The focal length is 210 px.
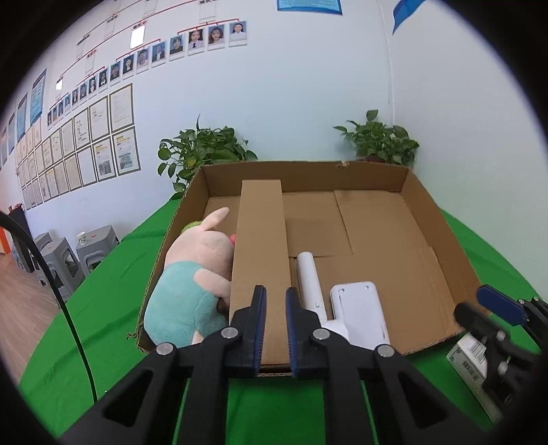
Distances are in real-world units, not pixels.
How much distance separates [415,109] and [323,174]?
0.881 meters

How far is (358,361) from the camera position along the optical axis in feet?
0.205

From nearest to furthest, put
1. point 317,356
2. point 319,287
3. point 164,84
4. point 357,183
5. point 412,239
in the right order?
1. point 317,356
2. point 319,287
3. point 412,239
4. point 357,183
5. point 164,84

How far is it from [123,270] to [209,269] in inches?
13.83

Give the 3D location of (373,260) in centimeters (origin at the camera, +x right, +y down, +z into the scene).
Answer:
(15.5, 3.6, 31.0)

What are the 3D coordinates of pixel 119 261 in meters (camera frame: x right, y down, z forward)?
(-0.406, 0.060, 0.435)

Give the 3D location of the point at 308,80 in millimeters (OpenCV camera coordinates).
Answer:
(179, -870, 919)

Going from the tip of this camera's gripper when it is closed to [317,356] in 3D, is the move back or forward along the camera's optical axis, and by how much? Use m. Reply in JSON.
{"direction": "back", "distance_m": 0.061}

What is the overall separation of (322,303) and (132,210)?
1540mm

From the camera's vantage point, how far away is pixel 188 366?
0.062 m

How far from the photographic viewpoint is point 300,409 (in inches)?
6.69

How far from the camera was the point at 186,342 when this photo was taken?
158 mm

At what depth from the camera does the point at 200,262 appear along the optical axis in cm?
21.2

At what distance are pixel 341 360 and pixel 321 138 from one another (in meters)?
1.215

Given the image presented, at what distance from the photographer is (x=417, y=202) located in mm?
359

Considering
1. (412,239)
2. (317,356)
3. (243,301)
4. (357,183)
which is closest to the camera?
(317,356)

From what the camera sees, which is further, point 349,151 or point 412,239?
point 349,151

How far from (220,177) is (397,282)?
1.212 ft

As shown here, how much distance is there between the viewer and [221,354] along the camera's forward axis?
2.55 inches

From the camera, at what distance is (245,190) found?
0.949 ft

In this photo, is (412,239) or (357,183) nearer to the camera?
(412,239)

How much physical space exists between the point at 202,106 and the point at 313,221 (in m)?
1.065

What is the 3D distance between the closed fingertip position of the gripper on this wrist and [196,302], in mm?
88

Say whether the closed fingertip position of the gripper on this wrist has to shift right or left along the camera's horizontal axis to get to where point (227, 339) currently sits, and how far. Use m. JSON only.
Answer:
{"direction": "left", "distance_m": 0.018}

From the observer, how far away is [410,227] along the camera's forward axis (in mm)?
353

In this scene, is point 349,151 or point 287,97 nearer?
point 287,97

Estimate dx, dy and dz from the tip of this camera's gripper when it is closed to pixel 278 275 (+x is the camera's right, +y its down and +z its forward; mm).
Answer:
(3, 3, 76)
